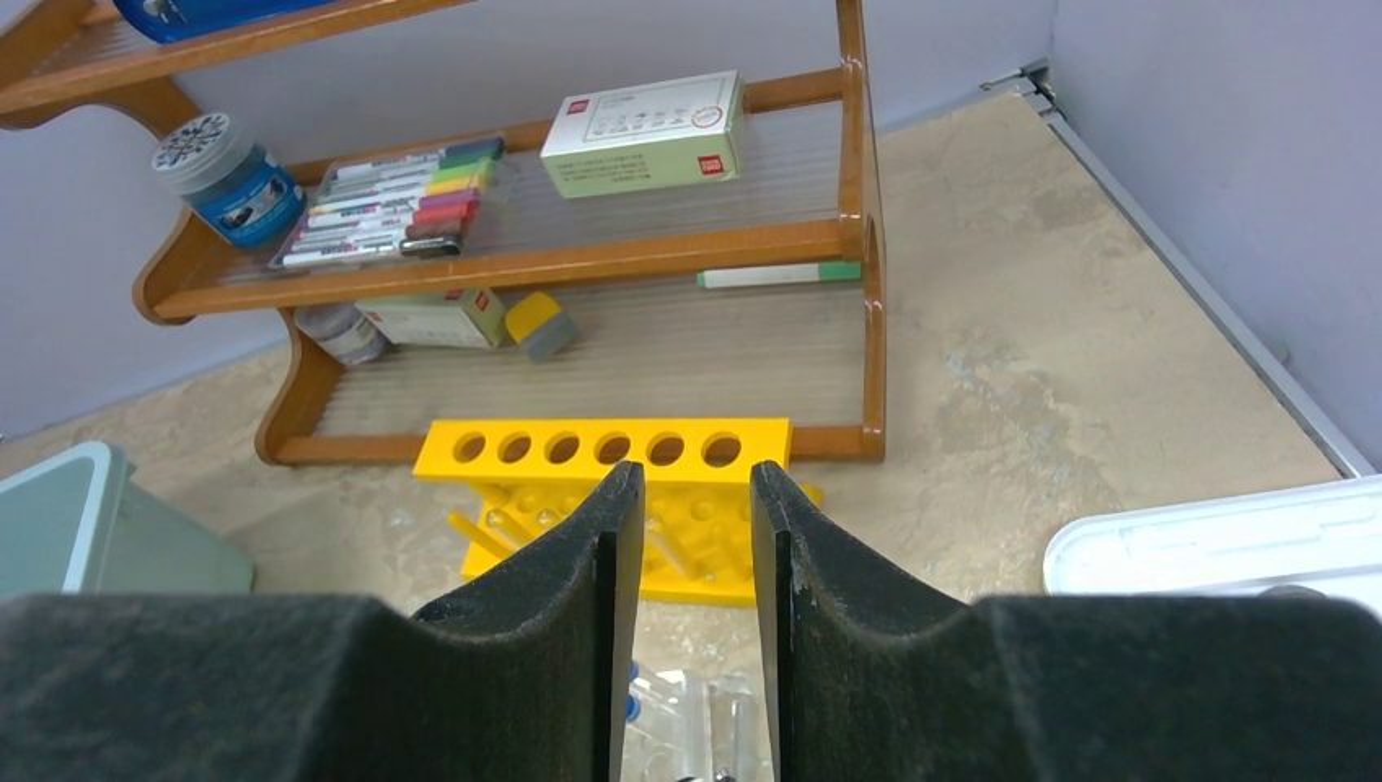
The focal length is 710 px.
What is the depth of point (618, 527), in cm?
10.5
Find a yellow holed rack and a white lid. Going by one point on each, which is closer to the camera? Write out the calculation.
Yellow holed rack: pixel (535, 463), depth ≈ 40.3 cm
White lid: pixel (209, 145), depth ≈ 44.9 cm
Compare the depths: 40.3 < 44.9
Closer: yellow holed rack
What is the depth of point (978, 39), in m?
0.602
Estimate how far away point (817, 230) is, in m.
0.351
